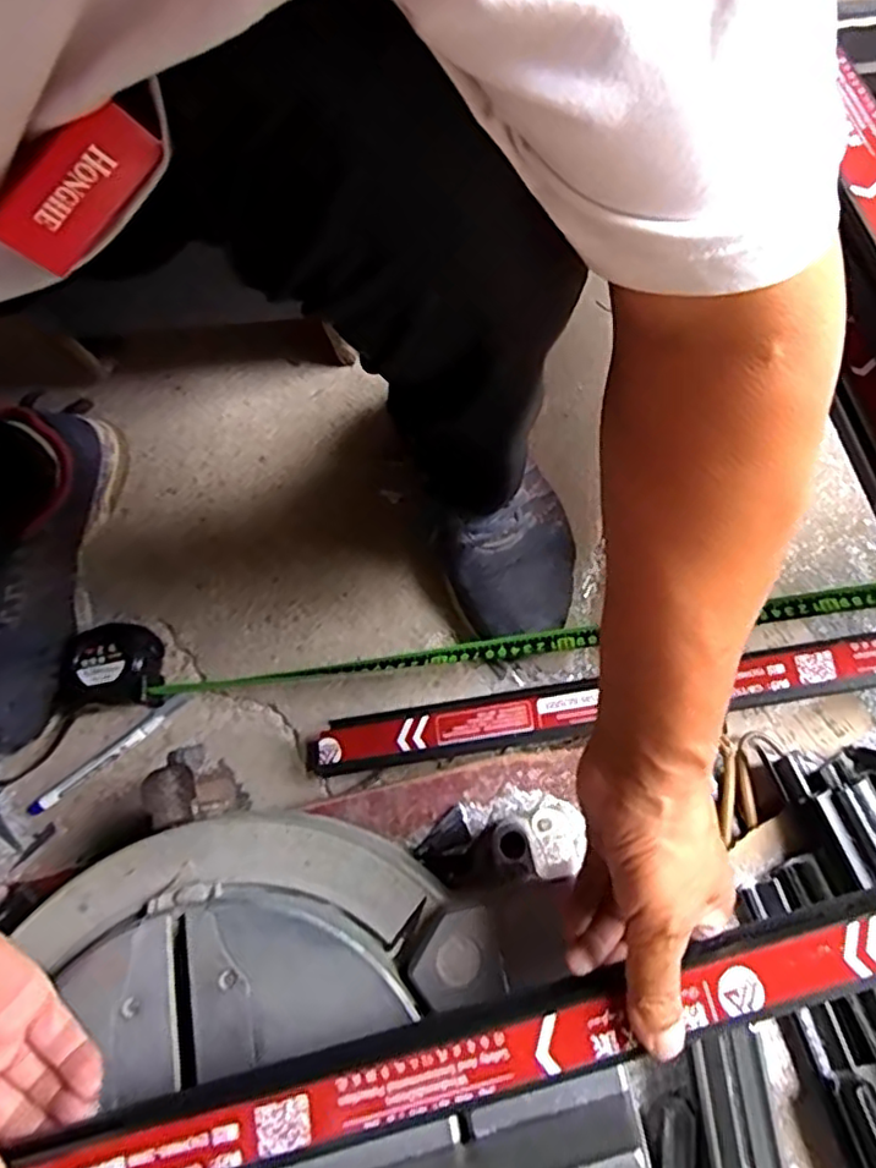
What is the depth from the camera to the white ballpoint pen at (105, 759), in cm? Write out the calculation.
Opposite edges: (30, 816), (184, 696)
Actual span parallel to the image plane ≈ 15.5 cm
Span in the image = √((184 - 30)² + (816 - 696)²) = 195 px
Focal length ≈ 720 px
Depth = focal length · actual span / span in the image = 720 · 15.5 / 195 = 57.2 cm
